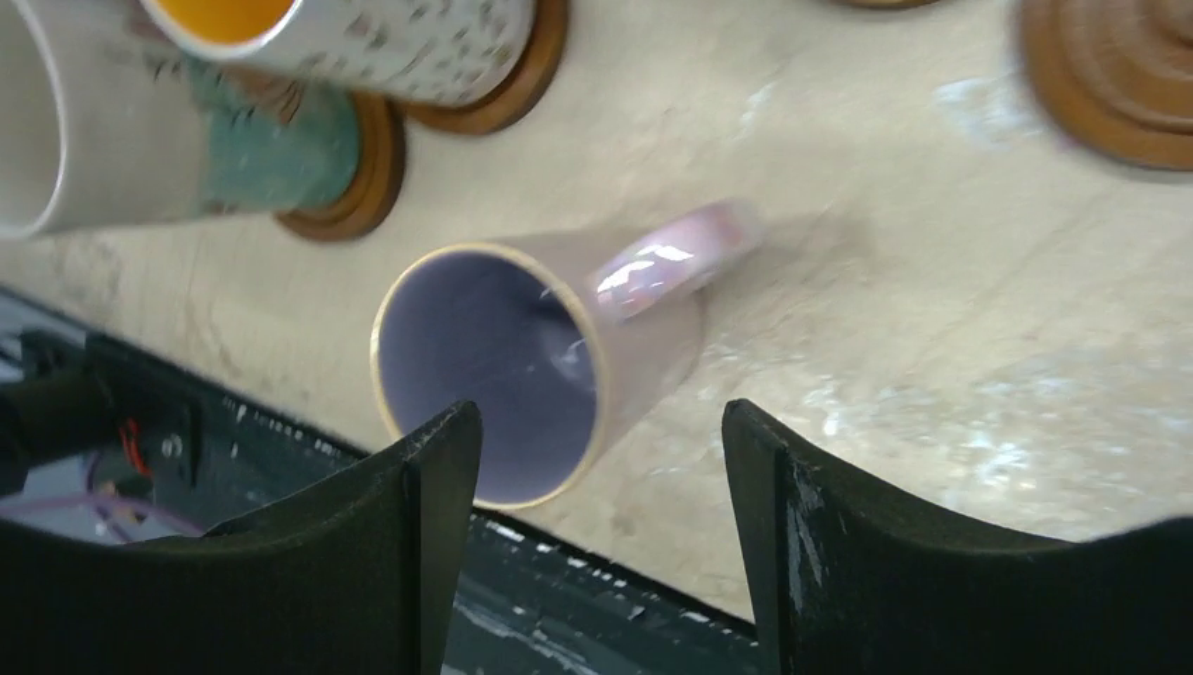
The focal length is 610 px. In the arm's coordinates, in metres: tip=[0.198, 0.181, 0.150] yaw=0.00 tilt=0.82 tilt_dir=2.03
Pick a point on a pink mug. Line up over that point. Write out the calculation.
Pink mug: pixel (536, 324)
Spot straight below the gripper: (736, 331)
Gap right in the image: about -0.088 m
Gap up in the image: about 0.001 m
Image right, in the arm's axes = (cos(yaw), sin(yaw)) = (cos(0.00), sin(0.00)) = (1.000, 0.000)
Image up, in the arm's axes = (-sin(yaw), cos(yaw)) = (0.000, 1.000)
Move = gap right * image right + gap up * image up = -0.088 * (1.000, 0.000) + 0.001 * (0.000, 1.000) = (-0.088, 0.001) m
Target = tip + move = (0.198, 0.181) + (-0.088, 0.001) = (0.110, 0.182) m
Length of the move = sqrt((-0.088)^2 + 0.001^2) = 0.088 m
Lined up before moving (within 0.02 m)? 0.088 >= 0.02, so no
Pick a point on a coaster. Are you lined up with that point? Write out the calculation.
Coaster: pixel (349, 218)
Spot straight below the gripper: (736, 331)
Gap right in the image: about -0.205 m
Gap up in the image: about 0.051 m
Image right, in the arm's axes = (cos(yaw), sin(yaw)) = (cos(0.00), sin(0.00)) = (1.000, 0.000)
Image up, in the arm's axes = (-sin(yaw), cos(yaw)) = (0.000, 1.000)
Move = gap right * image right + gap up * image up = -0.205 * (1.000, 0.000) + 0.051 * (0.000, 1.000) = (-0.205, 0.051) m
Target = tip + move = (0.198, 0.181) + (-0.205, 0.051) = (-0.007, 0.232) m
Length of the move = sqrt((-0.205)^2 + 0.051^2) = 0.211 m
Lined up (within 0.02 m)? 0.211 >= 0.02, so no
